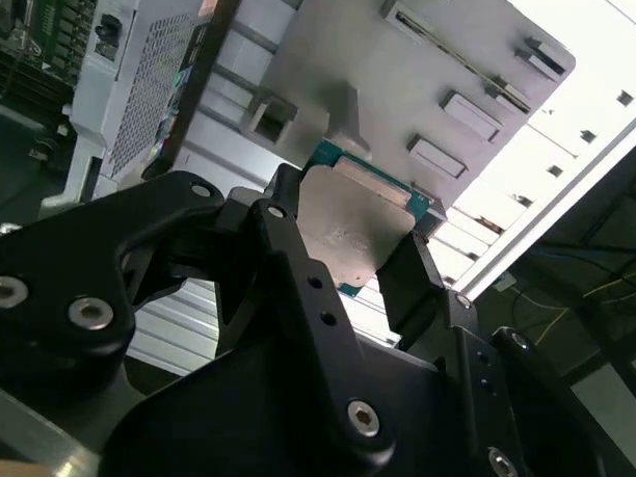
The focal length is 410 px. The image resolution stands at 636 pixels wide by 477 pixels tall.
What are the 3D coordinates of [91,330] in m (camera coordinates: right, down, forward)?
(-0.032, 0.013, 0.058)

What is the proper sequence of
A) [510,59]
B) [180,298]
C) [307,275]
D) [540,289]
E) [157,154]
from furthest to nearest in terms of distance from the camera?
[540,289] → [180,298] → [157,154] → [510,59] → [307,275]

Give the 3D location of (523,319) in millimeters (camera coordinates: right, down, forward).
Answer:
(796, 314, 1580)

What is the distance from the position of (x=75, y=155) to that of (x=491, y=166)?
0.347 meters

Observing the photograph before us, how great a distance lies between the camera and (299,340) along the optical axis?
0.237 feet

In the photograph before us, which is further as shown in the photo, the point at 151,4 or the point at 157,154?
the point at 157,154

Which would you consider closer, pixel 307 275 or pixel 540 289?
pixel 307 275

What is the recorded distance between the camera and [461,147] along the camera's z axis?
14.85 inches

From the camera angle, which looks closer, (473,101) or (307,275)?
(307,275)

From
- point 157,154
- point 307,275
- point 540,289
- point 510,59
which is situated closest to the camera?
point 307,275

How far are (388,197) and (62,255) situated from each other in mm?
99

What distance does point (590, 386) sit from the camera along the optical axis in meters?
1.692

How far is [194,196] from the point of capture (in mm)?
100

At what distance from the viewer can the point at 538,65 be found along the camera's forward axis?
315 mm

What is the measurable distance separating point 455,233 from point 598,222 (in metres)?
1.135

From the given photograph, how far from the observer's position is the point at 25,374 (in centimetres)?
5.5

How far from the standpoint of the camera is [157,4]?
206 mm

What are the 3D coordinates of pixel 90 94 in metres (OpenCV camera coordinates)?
(-0.115, -0.073, 0.206)

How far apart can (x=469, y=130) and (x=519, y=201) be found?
4.00 inches

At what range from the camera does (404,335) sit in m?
0.126

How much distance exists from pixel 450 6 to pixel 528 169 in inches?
6.74

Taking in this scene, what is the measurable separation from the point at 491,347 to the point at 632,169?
1.438 metres

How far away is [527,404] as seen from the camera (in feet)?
0.323
